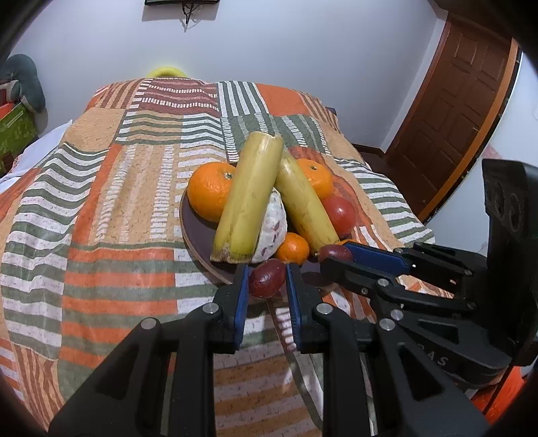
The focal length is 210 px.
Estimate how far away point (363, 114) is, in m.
1.566
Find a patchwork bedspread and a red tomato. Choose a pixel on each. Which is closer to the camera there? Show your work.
Patchwork bedspread: at (96, 257), depth ~ 13.7 cm
Red tomato: at (340, 211), depth ~ 21.4 cm
Compare the depths: 13.7 < 21.4
Closer to the camera: patchwork bedspread
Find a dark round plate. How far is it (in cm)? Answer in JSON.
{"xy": [198, 231], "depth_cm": 17.9}
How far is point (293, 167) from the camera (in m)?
0.193
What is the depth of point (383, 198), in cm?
33.1
